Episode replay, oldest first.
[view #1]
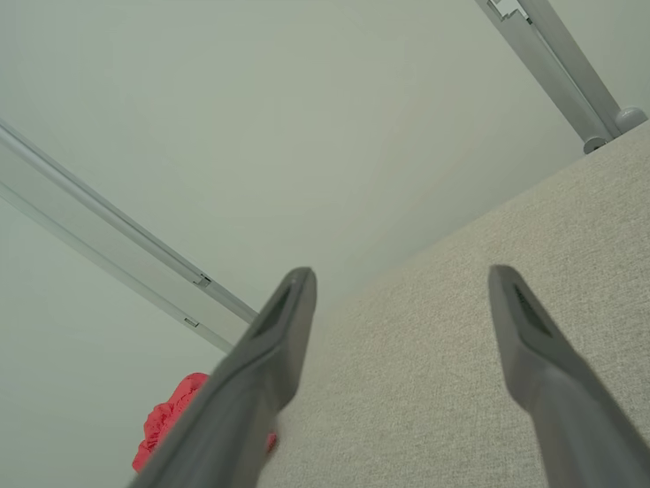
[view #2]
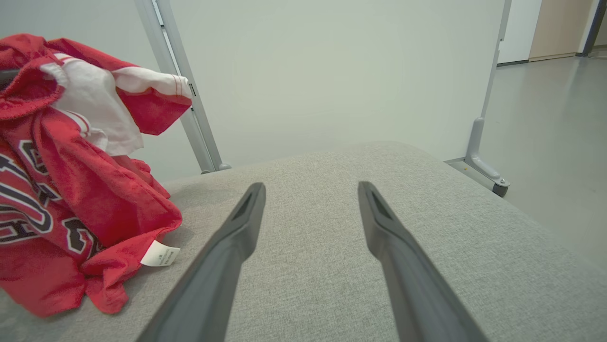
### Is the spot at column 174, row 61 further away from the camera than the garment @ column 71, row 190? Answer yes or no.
yes

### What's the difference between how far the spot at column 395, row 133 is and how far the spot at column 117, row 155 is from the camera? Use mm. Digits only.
600

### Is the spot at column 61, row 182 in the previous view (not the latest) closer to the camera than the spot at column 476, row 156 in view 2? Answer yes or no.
no

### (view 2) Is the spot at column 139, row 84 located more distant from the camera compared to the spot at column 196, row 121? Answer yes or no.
no

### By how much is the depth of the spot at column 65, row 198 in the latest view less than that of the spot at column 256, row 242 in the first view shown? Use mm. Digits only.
881

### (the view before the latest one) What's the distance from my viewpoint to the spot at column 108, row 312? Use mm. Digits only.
1096

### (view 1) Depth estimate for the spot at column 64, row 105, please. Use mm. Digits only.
1029

